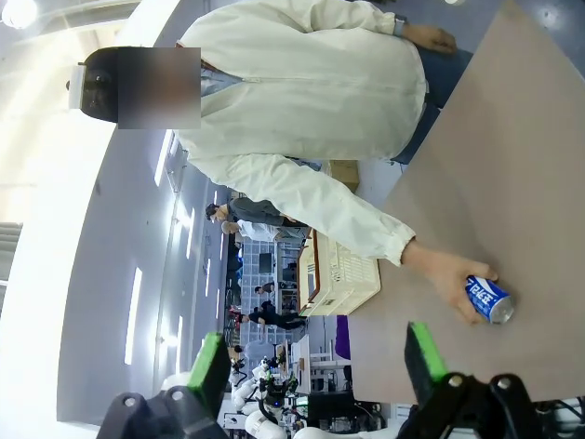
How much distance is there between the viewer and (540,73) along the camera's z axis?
36.4 centimetres

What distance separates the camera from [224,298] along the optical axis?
6179 millimetres

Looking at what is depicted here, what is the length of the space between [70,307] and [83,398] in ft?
2.40

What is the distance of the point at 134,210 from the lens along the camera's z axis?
327.1cm

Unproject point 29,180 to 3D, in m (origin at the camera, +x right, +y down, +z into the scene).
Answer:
(-2.555, -0.391, 2.525)

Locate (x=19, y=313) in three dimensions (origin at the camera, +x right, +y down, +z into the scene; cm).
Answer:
(-198.6, 67.5, 177.7)

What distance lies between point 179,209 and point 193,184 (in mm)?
997

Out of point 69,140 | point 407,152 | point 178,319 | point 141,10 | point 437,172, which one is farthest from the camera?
point 178,319

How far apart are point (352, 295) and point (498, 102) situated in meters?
0.73

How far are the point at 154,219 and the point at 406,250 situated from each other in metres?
3.93

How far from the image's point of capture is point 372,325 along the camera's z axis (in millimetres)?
1048

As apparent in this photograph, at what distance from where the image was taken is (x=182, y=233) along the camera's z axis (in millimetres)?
5309

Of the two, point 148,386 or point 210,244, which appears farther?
point 210,244

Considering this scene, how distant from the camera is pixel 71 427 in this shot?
1.50m

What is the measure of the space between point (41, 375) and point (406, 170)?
2.44 m

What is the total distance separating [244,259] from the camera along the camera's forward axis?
6559 millimetres

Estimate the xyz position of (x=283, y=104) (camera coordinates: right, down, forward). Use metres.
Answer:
(-0.020, -0.253, 0.707)

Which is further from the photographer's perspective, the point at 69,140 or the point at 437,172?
the point at 69,140

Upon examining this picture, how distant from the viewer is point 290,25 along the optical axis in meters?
0.68

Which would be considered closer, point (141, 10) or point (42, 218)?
point (42, 218)

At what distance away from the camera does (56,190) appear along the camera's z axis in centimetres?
227.8

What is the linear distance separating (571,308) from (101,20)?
521.1 centimetres

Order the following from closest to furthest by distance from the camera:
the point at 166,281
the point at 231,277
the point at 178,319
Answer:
the point at 166,281, the point at 178,319, the point at 231,277
